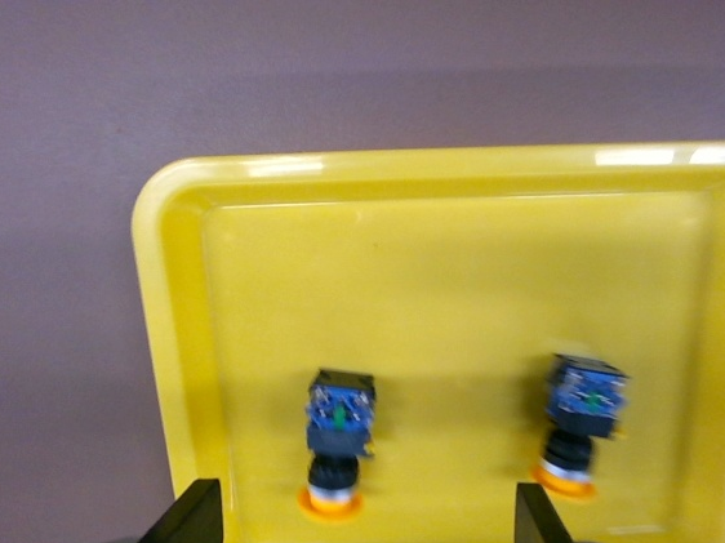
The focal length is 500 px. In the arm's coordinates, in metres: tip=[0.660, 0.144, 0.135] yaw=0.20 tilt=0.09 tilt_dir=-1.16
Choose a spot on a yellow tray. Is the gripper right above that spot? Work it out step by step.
Yellow tray: at (436, 271)
Going straight down, the gripper lands at: (382, 367)
Gap right in the picture ≈ 0.033 m
Gap up in the picture ≈ 0.057 m
Picture right, in the arm's axes = (cos(yaw), sin(yaw)) = (cos(0.20), sin(0.20)) = (0.980, 0.199)
Picture up, in the arm's axes = (-sin(yaw), cos(yaw)) = (-0.199, 0.980)
Move = gap right * picture right + gap up * picture up = 0.033 * (0.980, 0.199) + 0.057 * (-0.199, 0.980) = (0.021, 0.062) m
Goal = tip + move = (0.660, 0.144) + (0.021, 0.062) = (0.681, 0.206) m
Length of the move = sqrt(0.021^2 + 0.062^2) = 0.065 m
Lined up (within 0.02 m)? 0.065 >= 0.02, so no
